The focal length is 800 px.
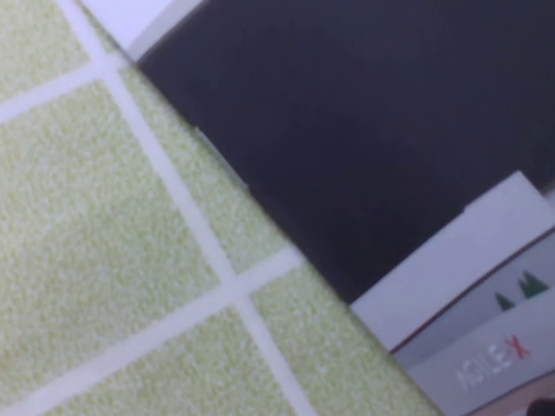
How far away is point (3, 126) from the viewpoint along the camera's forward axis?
13.4 centimetres

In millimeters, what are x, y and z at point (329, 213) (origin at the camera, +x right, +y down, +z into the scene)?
(9, 1, 140)

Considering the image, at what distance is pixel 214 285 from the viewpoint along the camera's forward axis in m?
0.135

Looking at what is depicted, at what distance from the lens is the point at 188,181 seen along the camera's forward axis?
0.138 m

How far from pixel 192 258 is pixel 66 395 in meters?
0.030

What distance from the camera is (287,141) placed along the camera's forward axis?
0.141 m

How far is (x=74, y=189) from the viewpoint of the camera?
134mm

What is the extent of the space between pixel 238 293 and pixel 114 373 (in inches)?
0.96

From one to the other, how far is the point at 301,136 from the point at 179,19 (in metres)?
0.029

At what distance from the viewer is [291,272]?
137 millimetres

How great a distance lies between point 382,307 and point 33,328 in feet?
0.194

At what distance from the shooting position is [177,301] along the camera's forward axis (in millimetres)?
133

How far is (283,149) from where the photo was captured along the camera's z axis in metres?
0.141

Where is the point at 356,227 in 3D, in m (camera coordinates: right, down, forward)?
(0.014, 0.004, 0.141)

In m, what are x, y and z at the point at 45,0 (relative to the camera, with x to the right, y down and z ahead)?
(-0.040, -0.035, 0.140)

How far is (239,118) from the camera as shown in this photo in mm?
140

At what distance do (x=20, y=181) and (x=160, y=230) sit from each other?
0.024 m
